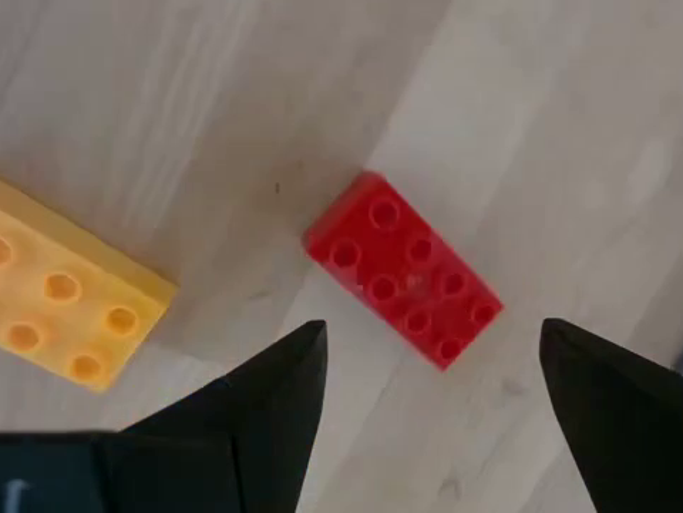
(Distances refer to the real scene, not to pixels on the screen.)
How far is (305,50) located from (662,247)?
163 mm

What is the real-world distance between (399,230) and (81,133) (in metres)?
0.09

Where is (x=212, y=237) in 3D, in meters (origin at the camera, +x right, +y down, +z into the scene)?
(-0.039, -0.006, 0.147)

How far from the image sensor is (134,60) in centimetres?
13.1

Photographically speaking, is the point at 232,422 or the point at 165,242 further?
the point at 165,242

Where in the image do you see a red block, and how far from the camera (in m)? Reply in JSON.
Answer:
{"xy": [403, 268], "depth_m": 0.140}

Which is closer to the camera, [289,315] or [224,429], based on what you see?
[224,429]

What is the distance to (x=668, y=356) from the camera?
7.78 inches

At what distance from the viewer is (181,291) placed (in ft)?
0.49

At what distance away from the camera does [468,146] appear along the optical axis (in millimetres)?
154

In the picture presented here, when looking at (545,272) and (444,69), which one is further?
(545,272)

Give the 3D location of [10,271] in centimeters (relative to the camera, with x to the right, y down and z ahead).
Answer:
(-8.0, 0.4, 11.8)

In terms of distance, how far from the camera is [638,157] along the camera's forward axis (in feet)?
0.55

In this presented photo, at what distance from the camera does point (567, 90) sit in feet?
0.51

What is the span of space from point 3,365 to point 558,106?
0.646 ft

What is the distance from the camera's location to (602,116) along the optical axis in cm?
16.1

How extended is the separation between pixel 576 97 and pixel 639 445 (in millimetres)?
131

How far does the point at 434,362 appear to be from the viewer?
0.499 feet
